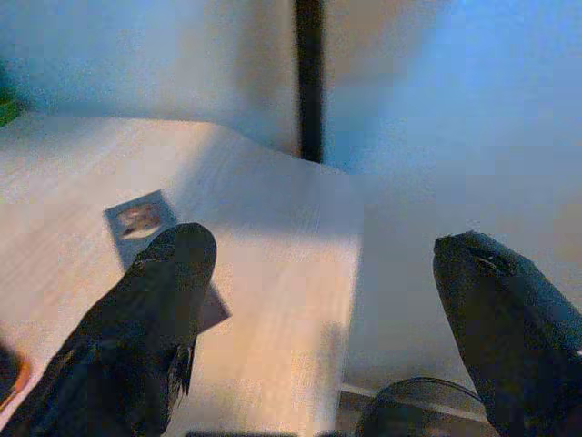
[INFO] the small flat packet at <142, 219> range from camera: 9.6 inches
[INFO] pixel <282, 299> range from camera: 8.3 inches
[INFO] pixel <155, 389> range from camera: 2.6 inches
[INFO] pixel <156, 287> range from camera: 2.7 inches
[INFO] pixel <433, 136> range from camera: 12.5 inches
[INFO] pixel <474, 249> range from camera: 3.4 inches
